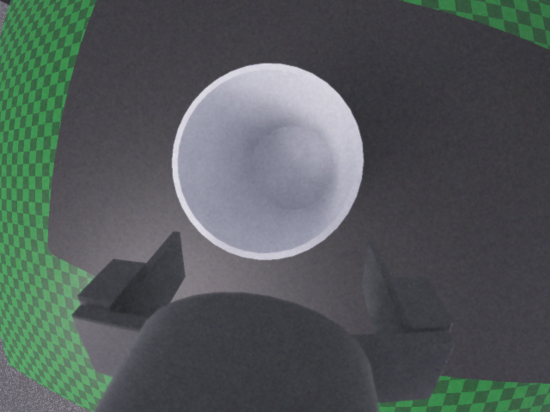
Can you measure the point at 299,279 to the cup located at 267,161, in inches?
approx 3.4 in
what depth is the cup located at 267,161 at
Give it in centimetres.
Its depth is about 22.1 cm.
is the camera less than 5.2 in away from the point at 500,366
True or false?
false
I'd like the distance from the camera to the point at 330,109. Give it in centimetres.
14.9 cm from the camera.
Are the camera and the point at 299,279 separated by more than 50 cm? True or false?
false
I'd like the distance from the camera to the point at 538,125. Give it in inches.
7.0 in.
